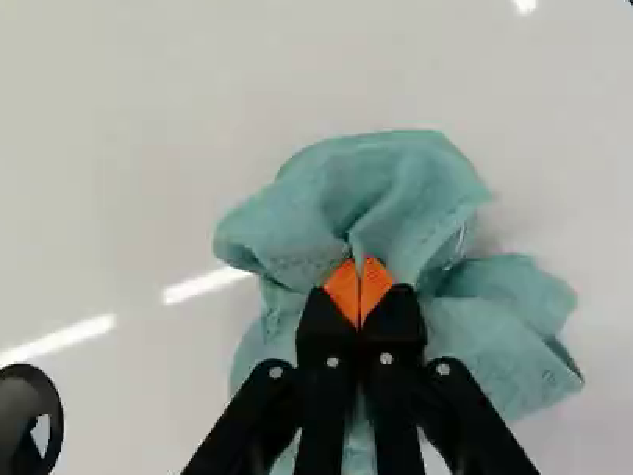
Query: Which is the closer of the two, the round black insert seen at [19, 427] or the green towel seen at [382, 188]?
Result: The green towel
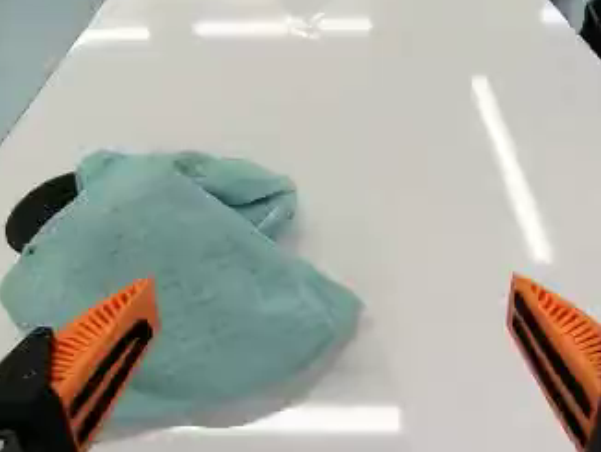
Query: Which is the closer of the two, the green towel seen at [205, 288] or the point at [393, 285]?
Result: The green towel seen at [205, 288]
